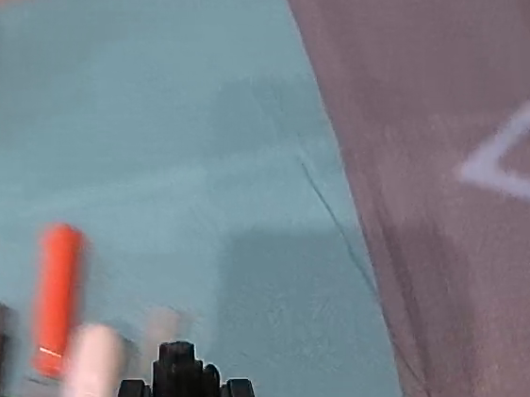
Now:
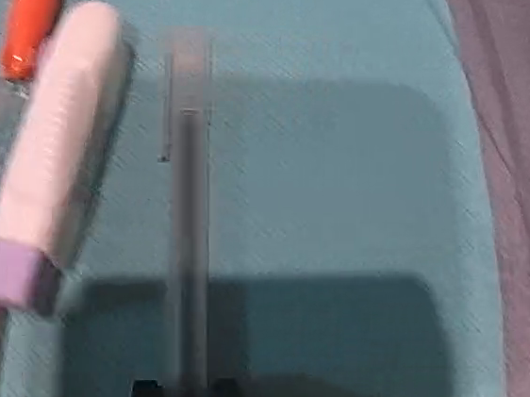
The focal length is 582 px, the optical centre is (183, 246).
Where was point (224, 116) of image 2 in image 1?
hidden
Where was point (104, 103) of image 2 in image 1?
out of view
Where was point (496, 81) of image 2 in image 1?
[410, 313]
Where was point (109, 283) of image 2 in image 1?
out of view
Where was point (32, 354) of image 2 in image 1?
out of view
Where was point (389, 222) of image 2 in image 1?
out of view
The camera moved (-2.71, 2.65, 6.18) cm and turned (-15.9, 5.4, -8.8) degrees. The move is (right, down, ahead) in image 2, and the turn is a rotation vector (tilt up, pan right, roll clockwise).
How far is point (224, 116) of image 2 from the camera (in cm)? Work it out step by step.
Match in image 1: hidden, so can't triangulate
Depth ≈ 14.7 cm
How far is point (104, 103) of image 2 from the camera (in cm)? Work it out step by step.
Match in image 1: out of view, so can't triangulate
Depth ≈ 13.2 cm
